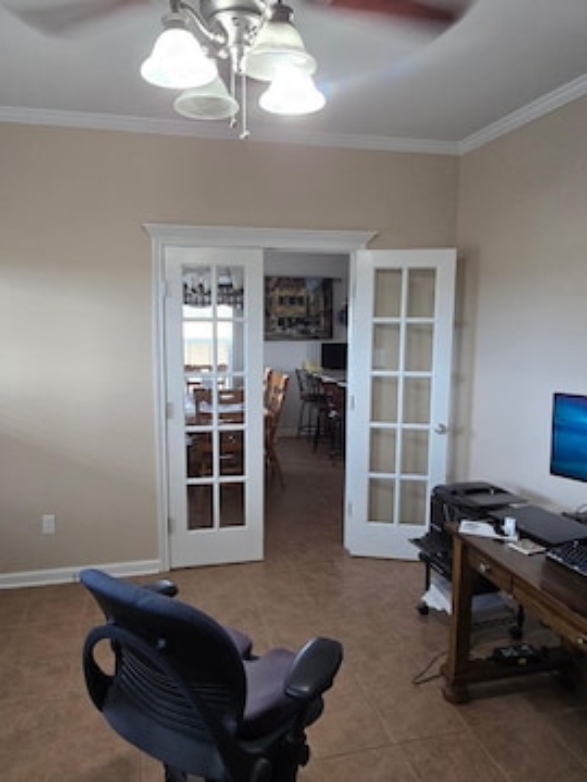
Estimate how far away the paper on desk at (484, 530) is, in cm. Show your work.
Edge pixels: (458, 526), (518, 535)
Physical size ≈ 24.7 cm
Size in pixels = √((518 - 458)² + (535 - 526)²) = 61 px
Focal length ≈ 550 px
Distance from the camera = focal length · physical size / size in pixels = 550 · 24.7 / 61 = 222.7 cm
